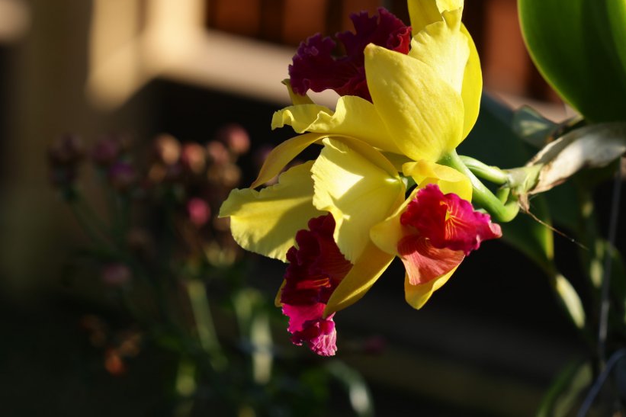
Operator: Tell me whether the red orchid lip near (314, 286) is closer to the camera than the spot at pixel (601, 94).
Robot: Yes.
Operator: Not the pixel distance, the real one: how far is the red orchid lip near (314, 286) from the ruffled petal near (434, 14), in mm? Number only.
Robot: 161
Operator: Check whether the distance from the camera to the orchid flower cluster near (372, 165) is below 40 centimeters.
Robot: No.
